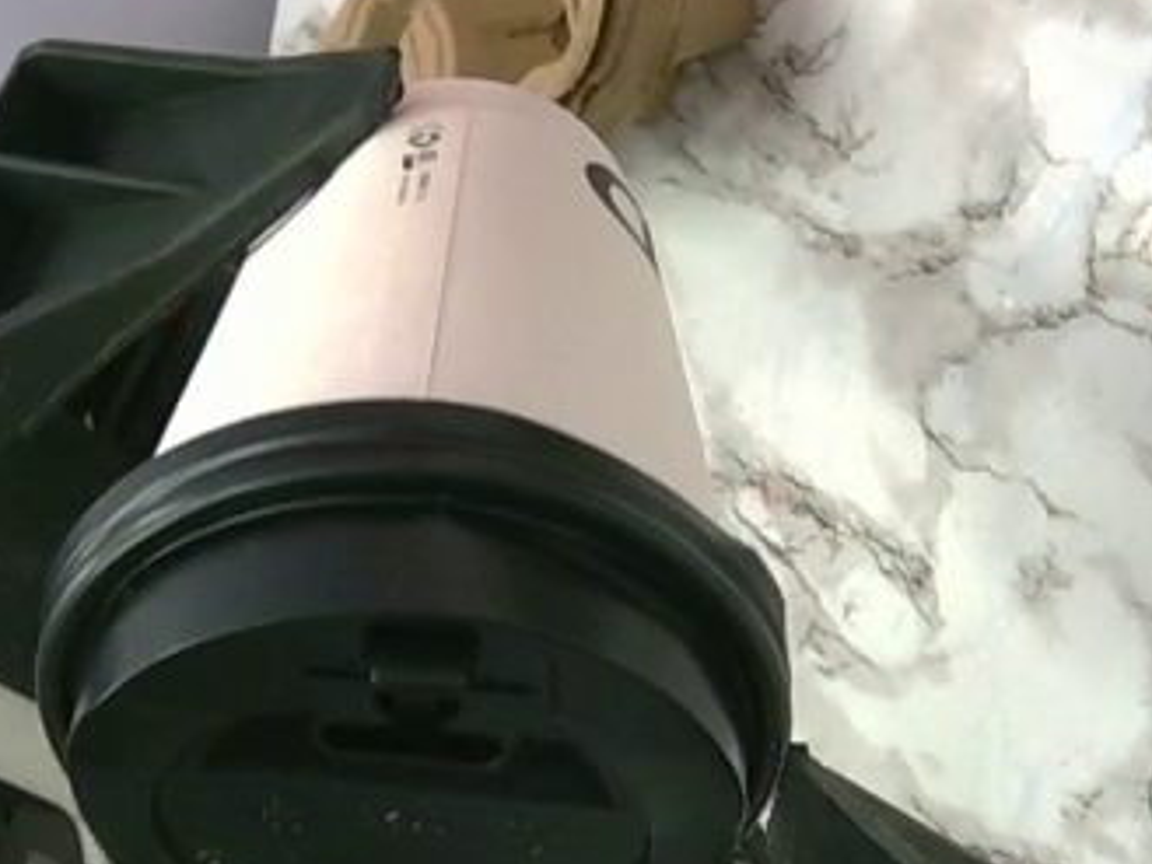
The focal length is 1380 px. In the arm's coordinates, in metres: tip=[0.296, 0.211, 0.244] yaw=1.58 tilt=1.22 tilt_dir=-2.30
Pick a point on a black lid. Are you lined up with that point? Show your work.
Black lid: at (418, 687)
Where the gripper would land if lowered straight down: (433, 778)
Offset right in the image ≈ 0.010 m
Offset up in the image ≈ 0.013 m
Image right, in the arm's axes = (cos(yaw), sin(yaw)) = (cos(1.58), sin(1.58)) = (-0.009, 1.000)
Image up, in the arm's axes = (-sin(yaw), cos(yaw)) = (-1.000, -0.009)
Move = offset right × image right + offset up × image up = 0.010 × (-0.009, 1.000) + 0.013 × (-1.000, -0.009) = (-0.013, 0.010) m
Goal = tip + move = (0.296, 0.211) + (-0.013, 0.010) = (0.283, 0.221) m
Length of the move = √((-0.013)² + 0.010²) = 0.016 m
Lined up (within 0.02 m)? 0.016 < 0.02, so yes
